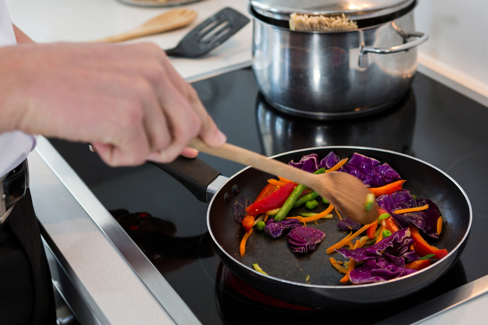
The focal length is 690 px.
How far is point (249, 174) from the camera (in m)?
0.765
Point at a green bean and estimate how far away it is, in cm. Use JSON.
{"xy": [289, 202], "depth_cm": 73.7}
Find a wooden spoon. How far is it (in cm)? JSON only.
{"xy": [320, 183], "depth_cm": 63.6}
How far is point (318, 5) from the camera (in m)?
0.814
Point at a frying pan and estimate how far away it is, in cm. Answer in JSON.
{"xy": [317, 258], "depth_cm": 67.9}
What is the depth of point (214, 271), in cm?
66.3
